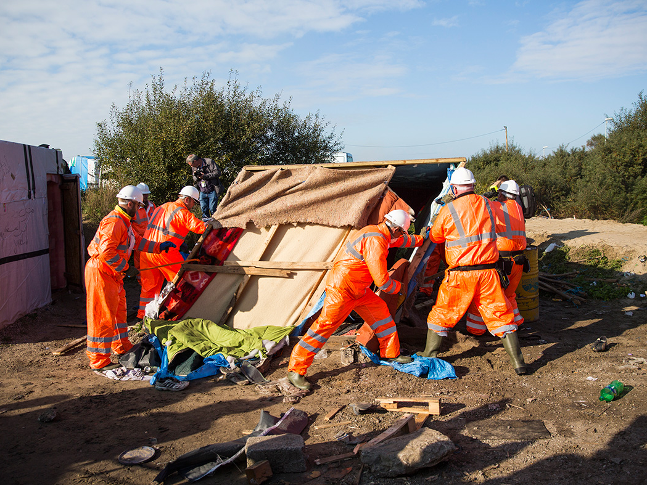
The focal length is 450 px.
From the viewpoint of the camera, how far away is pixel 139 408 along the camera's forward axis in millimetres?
4422

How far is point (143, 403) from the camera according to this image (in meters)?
4.55

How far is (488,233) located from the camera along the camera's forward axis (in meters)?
4.83

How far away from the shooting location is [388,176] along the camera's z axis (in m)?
5.94

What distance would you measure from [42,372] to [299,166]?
13.8 feet

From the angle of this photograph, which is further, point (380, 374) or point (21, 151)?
point (21, 151)

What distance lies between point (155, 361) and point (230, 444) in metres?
2.39

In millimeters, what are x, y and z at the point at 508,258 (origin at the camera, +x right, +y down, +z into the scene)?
(2096, 182, 5195)

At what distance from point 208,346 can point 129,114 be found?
10457mm

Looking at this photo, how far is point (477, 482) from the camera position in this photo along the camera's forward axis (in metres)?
3.00

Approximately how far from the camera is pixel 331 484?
3051 millimetres

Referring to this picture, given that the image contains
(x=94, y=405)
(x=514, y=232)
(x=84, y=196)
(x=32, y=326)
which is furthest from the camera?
(x=84, y=196)

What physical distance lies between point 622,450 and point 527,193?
15.2 feet

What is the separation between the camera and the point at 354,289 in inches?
186

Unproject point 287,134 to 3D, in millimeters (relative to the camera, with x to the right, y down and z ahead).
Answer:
(-1094, -3244, 13438)

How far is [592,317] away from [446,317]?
3359 mm

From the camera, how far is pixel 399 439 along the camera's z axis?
321 cm

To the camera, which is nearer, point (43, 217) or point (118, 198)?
point (118, 198)

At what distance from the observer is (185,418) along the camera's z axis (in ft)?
13.7

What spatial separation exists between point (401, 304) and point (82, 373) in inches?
159

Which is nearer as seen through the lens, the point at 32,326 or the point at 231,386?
the point at 231,386

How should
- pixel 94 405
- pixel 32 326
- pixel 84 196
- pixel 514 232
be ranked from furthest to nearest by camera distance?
pixel 84 196 → pixel 32 326 → pixel 514 232 → pixel 94 405

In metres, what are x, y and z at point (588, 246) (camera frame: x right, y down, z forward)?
(5.31, 0.09, 9.25)
